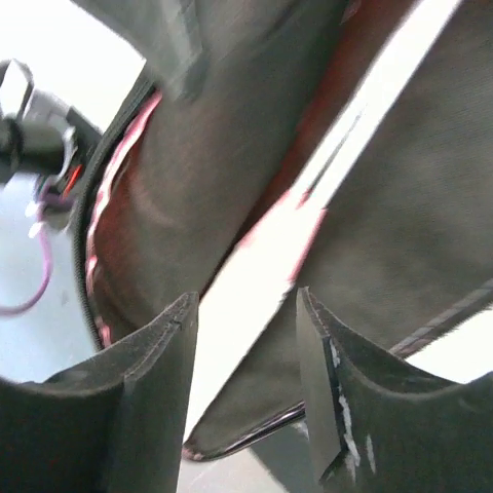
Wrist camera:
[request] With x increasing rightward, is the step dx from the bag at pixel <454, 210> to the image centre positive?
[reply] no
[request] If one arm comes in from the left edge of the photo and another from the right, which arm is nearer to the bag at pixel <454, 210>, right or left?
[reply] right
